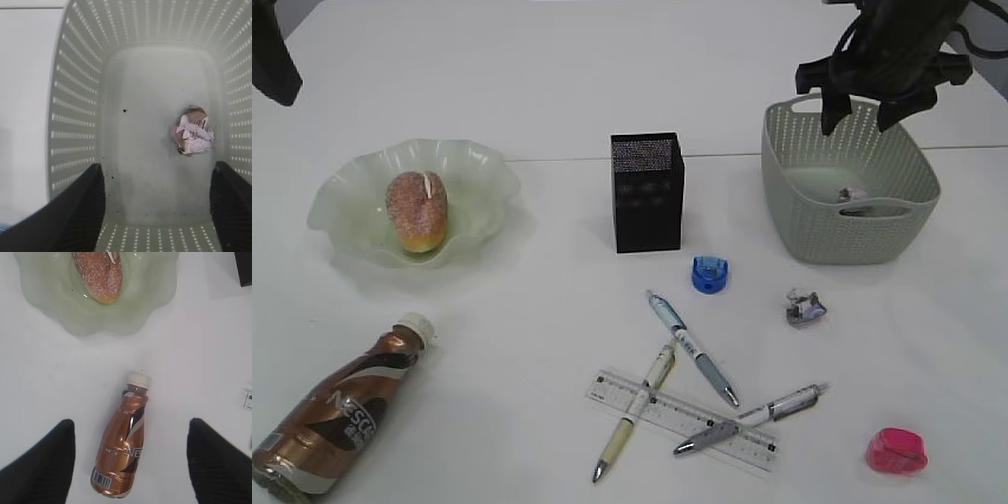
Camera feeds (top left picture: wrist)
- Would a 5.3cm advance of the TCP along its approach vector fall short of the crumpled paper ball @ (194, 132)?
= Yep
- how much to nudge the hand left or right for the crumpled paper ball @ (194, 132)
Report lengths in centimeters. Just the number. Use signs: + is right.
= 3.7
